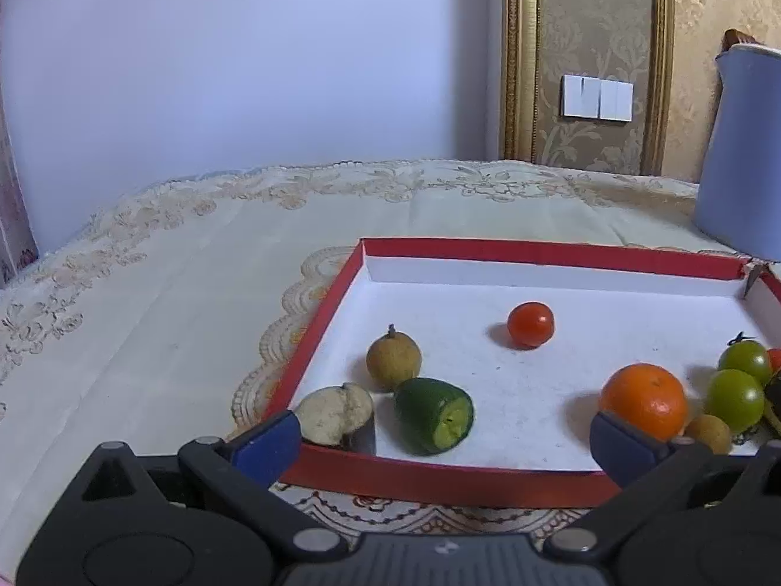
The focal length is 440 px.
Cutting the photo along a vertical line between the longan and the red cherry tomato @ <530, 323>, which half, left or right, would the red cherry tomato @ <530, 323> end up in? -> Right.
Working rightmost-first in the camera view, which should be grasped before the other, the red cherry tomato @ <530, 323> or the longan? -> The red cherry tomato.
